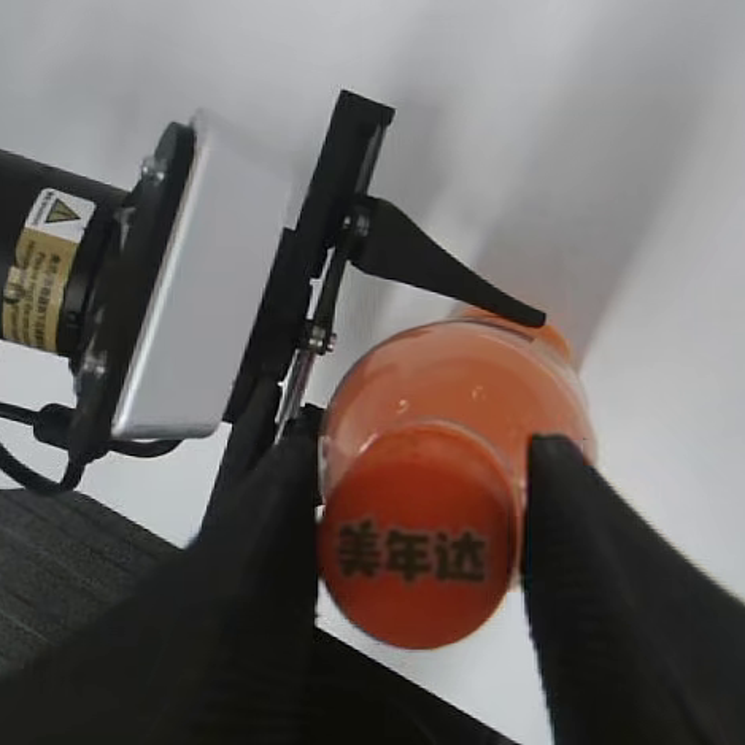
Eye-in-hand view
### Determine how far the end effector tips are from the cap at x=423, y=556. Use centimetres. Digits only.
1.2

